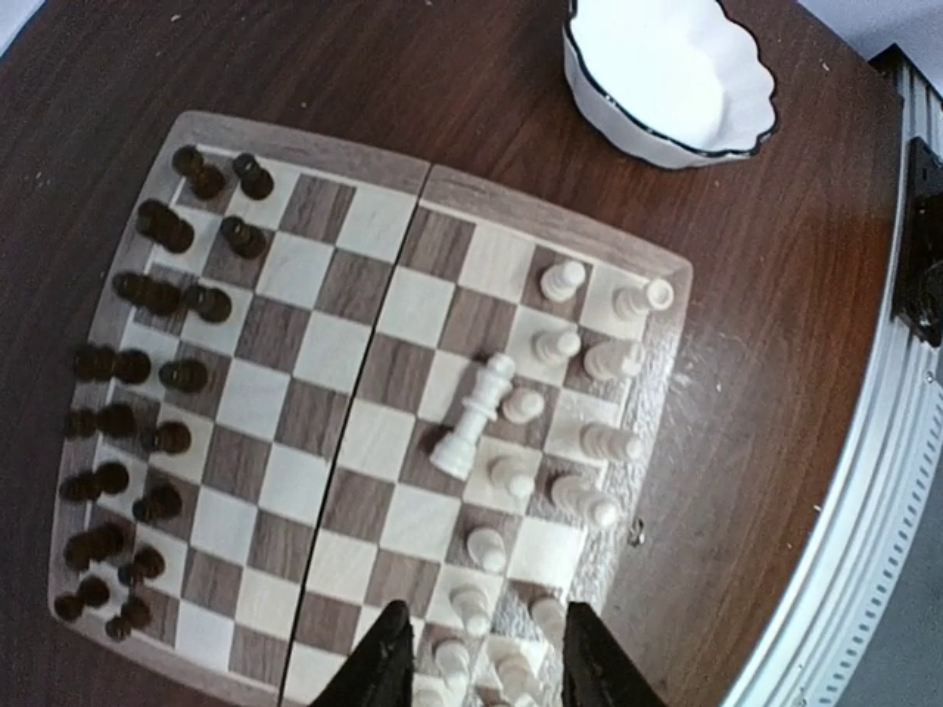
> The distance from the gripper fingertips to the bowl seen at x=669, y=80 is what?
12.4 inches
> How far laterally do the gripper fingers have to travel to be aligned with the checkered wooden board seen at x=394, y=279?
left: 1.7 inches
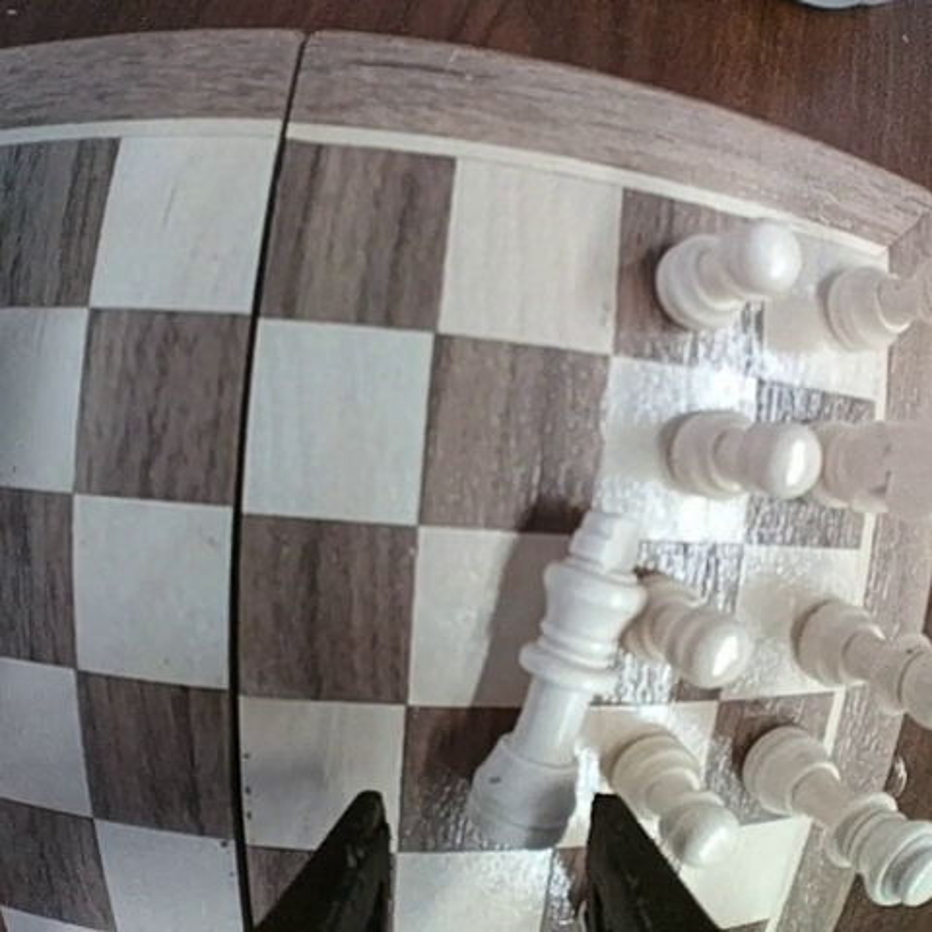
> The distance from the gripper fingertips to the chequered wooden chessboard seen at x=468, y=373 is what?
2.8 inches
